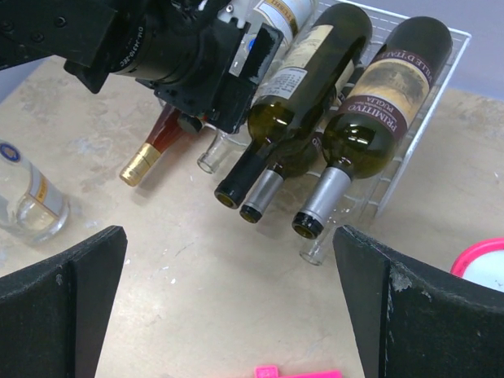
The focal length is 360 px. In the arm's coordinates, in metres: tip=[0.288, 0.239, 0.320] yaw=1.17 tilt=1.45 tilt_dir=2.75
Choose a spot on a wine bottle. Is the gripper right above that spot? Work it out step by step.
Wine bottle: pixel (366, 129)
Where the gripper would land: (260, 347)
Offset right in the image ≈ 0.117 m
Offset up in the image ≈ 0.166 m
Image right, in the arm's axes = (cos(yaw), sin(yaw)) = (cos(1.17), sin(1.17)) = (0.390, 0.921)
Image up, in the arm's axes = (-sin(yaw), cos(yaw)) = (-0.921, 0.390)
Move = offset right · image right + offset up · image up = 0.117 · (0.390, 0.921) + 0.166 · (-0.921, 0.390) = (-0.107, 0.172) m
Target = tip + move = (0.288, 0.239) + (-0.107, 0.172) = (0.181, 0.411) m
Length of the move = √((-0.107)² + 0.172²) = 0.203 m
Lined up (within 0.02 m)? 0.203 ≥ 0.02, so no
